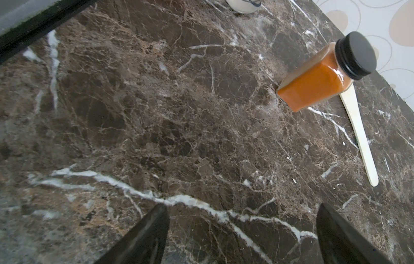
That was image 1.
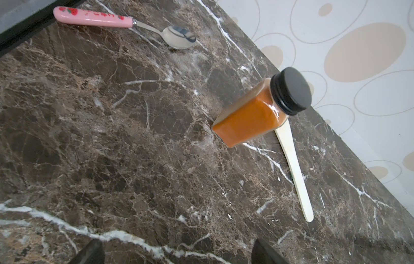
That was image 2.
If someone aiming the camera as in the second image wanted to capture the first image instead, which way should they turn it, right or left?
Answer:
left
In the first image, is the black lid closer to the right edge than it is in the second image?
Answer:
yes
